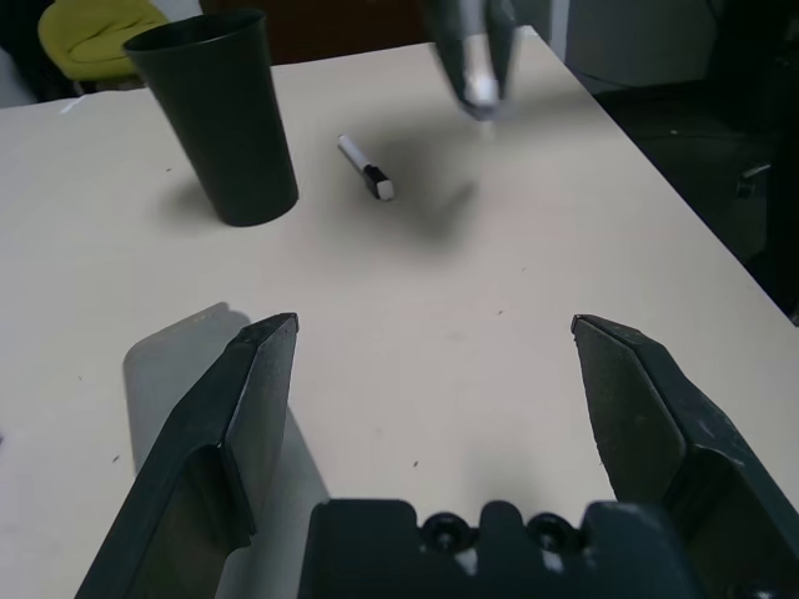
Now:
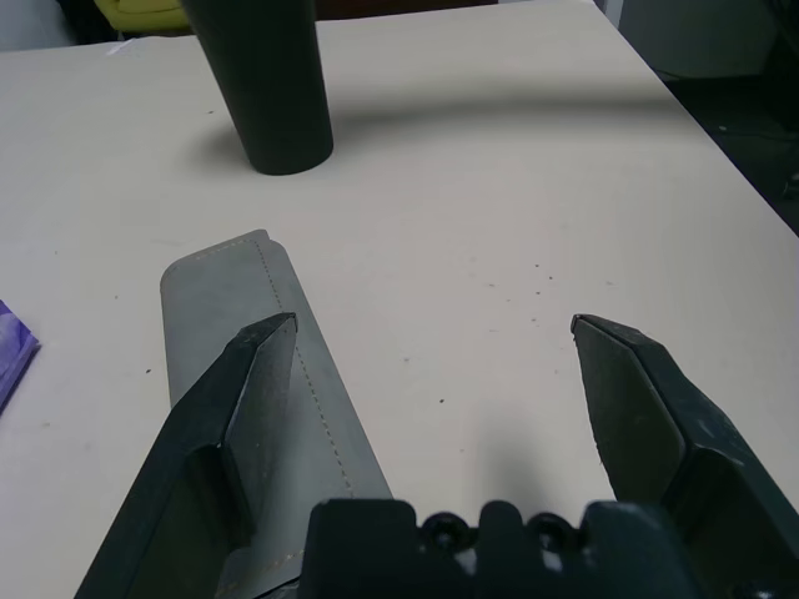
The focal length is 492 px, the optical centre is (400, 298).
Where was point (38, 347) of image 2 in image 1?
[1, 439]
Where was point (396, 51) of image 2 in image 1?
[353, 90]
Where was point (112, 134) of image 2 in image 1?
[70, 195]
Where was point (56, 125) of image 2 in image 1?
[10, 190]
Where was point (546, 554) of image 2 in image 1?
on the gripper
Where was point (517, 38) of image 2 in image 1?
hidden
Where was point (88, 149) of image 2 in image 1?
[45, 213]
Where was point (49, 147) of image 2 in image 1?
[3, 215]
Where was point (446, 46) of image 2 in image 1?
[401, 82]
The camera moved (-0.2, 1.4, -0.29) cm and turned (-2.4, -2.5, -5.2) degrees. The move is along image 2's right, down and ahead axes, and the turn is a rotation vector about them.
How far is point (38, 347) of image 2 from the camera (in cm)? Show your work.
Same point in image 1: (1, 439)
Lens distortion: small
Corrected for the turn = (1, 439) rotated by (2.4, 2.5, 5.2) degrees = (29, 379)
Parallax in y = 379 - 347 = 32 px
Pixels from centre = 379 - 298 = 81 px
Depth = (focal length · move down - pixels from centre · move ahead) / parallax = (492 · 1.4 - 81 · (-0.29)) / 32 = (688.8 - (-23.49)) / 32 = 712.29 / 32 = 22.3 cm
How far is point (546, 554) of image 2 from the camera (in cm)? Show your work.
Same point in image 1: it moves with the camera, so can't triangulate
Depth ≈ 6.0 cm
